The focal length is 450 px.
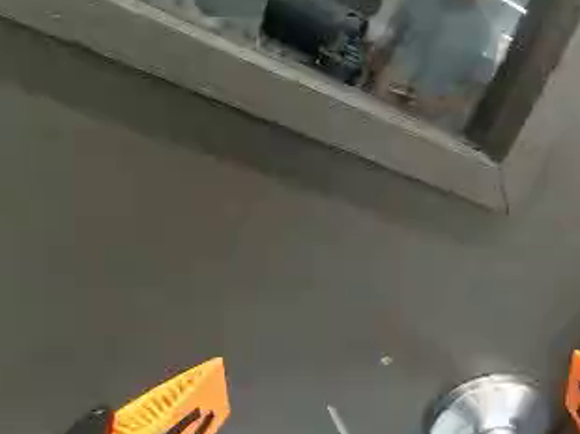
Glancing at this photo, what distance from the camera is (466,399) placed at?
26.0cm

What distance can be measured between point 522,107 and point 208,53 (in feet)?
0.449

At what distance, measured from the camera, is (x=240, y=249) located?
231mm

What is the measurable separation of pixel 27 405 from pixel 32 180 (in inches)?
5.15

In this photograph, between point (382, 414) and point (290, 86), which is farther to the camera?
point (382, 414)

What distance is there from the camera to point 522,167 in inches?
7.95

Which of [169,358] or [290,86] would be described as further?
[169,358]

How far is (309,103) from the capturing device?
0.196m

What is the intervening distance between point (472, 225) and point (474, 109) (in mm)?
59

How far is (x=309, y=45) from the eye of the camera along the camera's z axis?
0.680 ft

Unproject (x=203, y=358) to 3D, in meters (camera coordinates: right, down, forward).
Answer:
(-0.047, 0.079, 0.257)

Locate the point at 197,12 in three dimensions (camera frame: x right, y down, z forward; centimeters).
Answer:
(-3.5, -8.3, 20.4)

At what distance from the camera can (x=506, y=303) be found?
9.48 inches

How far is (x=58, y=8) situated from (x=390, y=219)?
0.154 metres

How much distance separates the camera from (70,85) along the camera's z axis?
20.6cm

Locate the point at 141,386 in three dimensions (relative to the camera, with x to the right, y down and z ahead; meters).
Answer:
(-0.081, 0.095, 0.263)

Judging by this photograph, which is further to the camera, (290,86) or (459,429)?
(459,429)

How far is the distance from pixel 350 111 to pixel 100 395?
20.6 cm

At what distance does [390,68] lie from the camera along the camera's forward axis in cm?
20.9

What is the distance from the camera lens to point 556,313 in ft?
0.795

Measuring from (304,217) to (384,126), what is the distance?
60 millimetres
